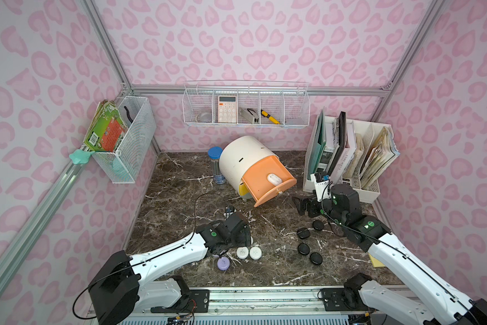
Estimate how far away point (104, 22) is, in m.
0.776
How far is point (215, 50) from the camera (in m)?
0.862
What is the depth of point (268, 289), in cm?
78.0
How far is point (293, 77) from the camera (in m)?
0.948
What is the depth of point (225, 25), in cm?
80.0
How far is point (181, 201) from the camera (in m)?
1.024
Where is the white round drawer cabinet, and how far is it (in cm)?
(238, 154), 93.1 cm
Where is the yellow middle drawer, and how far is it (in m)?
(243, 189), 0.874 m
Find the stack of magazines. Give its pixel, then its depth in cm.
(383, 150), 86.2 cm
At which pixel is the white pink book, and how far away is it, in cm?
(344, 160), 92.3 cm
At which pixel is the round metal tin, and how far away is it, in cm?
(206, 116), 97.1 cm
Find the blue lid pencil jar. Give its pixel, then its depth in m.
(214, 152), 0.942 m
